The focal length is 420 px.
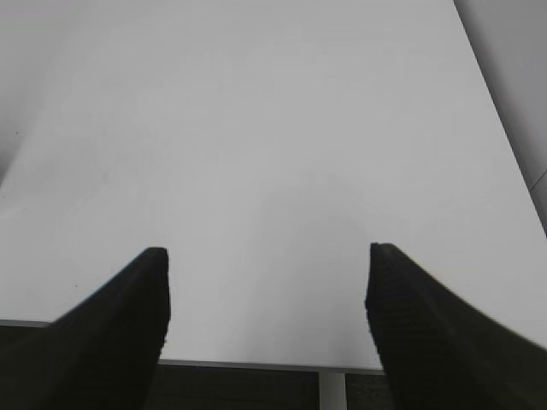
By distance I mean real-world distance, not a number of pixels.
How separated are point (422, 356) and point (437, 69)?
504 millimetres

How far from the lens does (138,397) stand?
94mm

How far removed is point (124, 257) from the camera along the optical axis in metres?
0.367

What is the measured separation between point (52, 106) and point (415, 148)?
0.402 m

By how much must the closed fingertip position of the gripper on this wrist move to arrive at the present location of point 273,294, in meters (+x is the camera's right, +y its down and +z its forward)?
(0.000, 0.063, 0.230)

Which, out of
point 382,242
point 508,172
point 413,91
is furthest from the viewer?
point 413,91

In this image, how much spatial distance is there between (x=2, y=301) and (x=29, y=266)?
0.108 ft

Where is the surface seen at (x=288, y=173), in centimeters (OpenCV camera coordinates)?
(1.3, -1.6, 42.4)

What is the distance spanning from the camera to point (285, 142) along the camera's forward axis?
17.68 inches

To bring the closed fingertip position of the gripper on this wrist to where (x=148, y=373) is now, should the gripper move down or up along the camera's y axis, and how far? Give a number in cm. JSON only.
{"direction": "down", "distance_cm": 1.9}

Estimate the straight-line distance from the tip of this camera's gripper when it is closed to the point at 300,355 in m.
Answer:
0.227

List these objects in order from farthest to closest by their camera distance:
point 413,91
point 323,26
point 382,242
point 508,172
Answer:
point 323,26 → point 413,91 → point 508,172 → point 382,242

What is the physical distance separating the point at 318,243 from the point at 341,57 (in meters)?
0.268

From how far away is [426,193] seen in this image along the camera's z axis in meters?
0.414

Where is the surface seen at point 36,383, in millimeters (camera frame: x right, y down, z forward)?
(-34, 28, 61)

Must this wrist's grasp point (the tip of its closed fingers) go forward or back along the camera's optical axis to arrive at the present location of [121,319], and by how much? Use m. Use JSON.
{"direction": "back", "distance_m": 0.036}

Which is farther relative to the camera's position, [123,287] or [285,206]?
[285,206]

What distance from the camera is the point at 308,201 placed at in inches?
15.97

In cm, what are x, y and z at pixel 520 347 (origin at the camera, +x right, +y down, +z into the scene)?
(4.1, 2.7, 7.1)

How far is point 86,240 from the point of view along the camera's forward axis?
14.80 inches

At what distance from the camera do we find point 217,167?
427 millimetres

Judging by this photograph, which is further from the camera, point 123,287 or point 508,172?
point 508,172

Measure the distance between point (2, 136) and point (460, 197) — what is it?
18.61 inches

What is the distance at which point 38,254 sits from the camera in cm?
36.7

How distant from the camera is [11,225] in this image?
383mm

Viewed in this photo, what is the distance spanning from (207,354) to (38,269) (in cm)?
16.4

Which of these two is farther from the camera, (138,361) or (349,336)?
(349,336)
